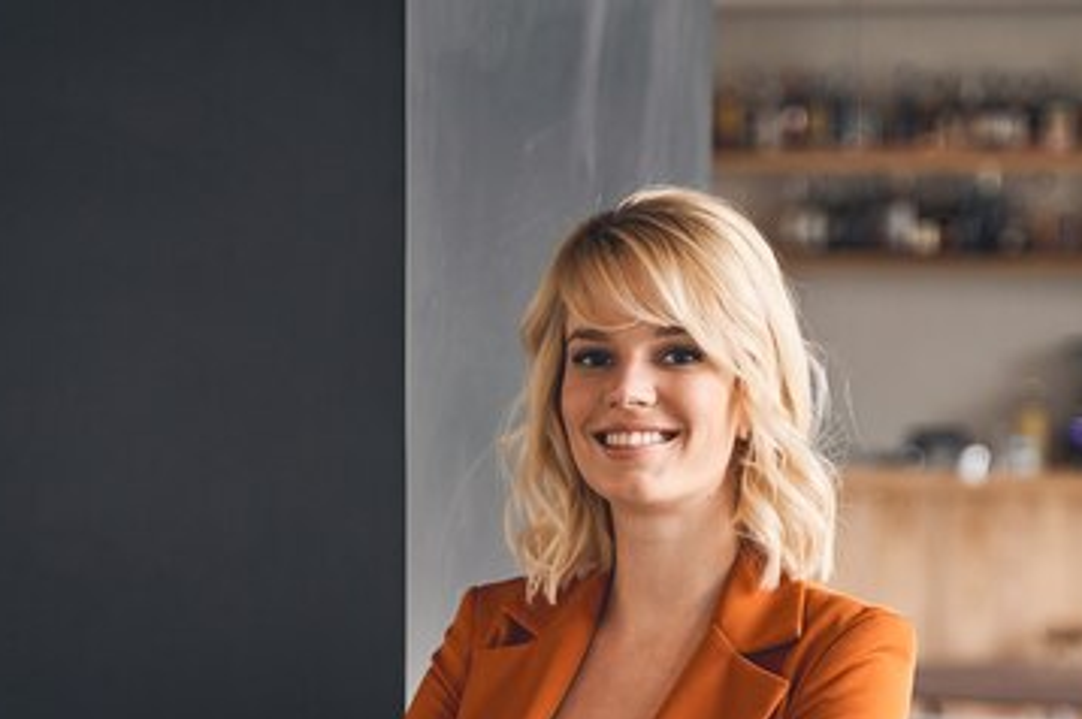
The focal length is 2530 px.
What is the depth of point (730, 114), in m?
11.453
